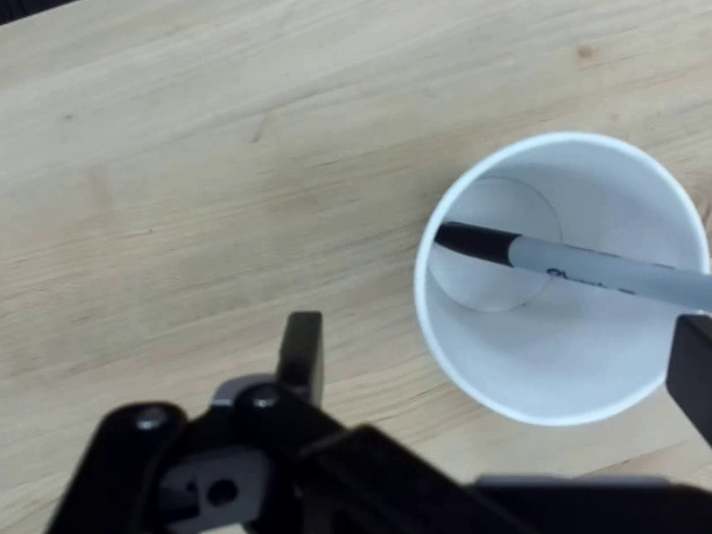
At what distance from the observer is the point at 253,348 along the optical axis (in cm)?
29.9

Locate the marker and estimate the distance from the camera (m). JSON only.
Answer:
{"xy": [602, 273], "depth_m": 0.204}

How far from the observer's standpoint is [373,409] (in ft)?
0.999

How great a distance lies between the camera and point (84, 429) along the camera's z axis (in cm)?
30.4

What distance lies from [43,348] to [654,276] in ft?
0.844

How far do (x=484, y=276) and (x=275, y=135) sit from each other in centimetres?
11.4

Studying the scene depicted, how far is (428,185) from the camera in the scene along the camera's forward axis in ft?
0.950

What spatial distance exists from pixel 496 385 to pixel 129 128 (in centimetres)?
19.0

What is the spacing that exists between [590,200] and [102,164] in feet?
0.673

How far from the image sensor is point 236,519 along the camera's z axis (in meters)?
0.117

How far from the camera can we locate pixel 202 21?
0.278 meters

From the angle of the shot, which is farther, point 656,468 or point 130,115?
point 656,468

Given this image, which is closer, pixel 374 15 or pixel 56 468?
pixel 374 15

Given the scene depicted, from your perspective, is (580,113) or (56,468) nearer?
(580,113)

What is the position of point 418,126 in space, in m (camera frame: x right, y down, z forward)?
(0.028, -0.062, 0.286)

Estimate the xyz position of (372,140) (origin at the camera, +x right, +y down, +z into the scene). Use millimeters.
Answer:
(8, -56, 286)

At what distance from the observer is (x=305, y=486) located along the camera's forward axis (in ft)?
0.310

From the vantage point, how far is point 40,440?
305 millimetres
